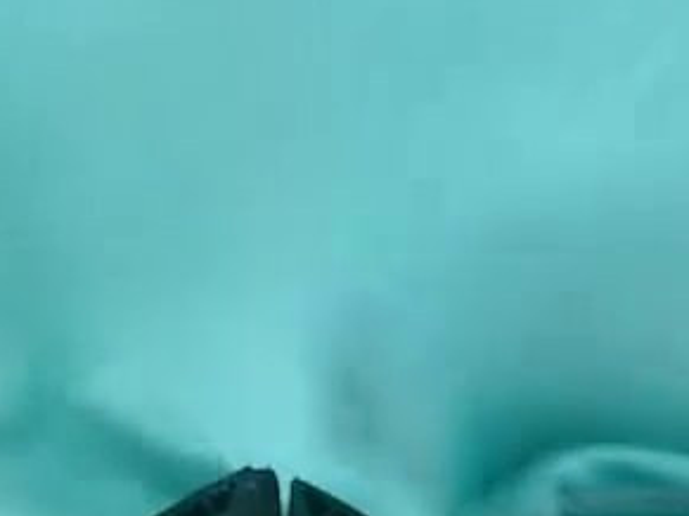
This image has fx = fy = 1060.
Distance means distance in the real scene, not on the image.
(1) dist the spot at pixel column 600, row 263 to the spot at pixel column 524, row 387?
Solution: Roughly 19mm.
(2) Find the distance between the spot at pixel column 62, row 268 and the spot at pixel column 678, row 405.
Solution: Roughly 79mm.
(3) Straight-line distance, the spot at pixel column 318, row 299 to the spot at pixel column 143, row 88?
Solution: Roughly 32mm.
(4) How far does the spot at pixel column 62, row 268 lie from the point of view of this shot?
Solution: Roughly 132mm.
(5) What's the z-distance of the spot at pixel column 678, row 405 from the camera?
Solution: Roughly 134mm.
(6) From where this photo was taken, how far away is the spot at pixel column 600, row 263?
Solution: Roughly 127mm.
